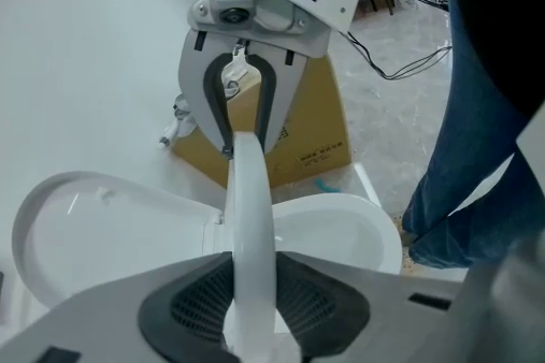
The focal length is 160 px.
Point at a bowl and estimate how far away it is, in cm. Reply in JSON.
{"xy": [339, 236], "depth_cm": 49.6}
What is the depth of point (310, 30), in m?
0.092
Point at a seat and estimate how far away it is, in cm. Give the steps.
Pixel: (254, 227)
Endpoints: (232, 254), (274, 253)
Size in pixels = √((274 - 232)² + (254 - 253)²) = 42 px
Real size ≈ 2.4 cm
Distance = focal length · real size / size in pixels = 160 · 2.4 / 42 = 9.1 cm
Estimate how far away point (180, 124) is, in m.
0.684
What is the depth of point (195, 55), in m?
0.102
